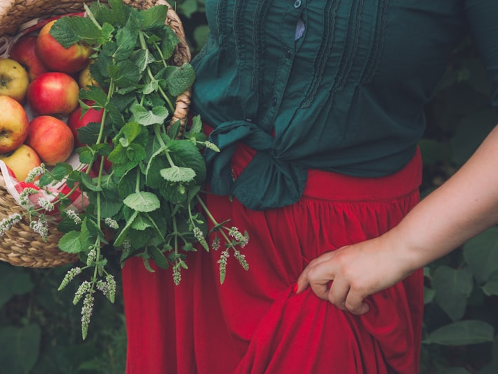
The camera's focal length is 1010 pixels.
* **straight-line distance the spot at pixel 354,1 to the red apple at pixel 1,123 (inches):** 18.2
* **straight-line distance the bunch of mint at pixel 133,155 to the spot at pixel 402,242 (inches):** 12.8
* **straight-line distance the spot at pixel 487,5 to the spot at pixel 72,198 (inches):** 20.6
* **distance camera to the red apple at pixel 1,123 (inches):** 50.1
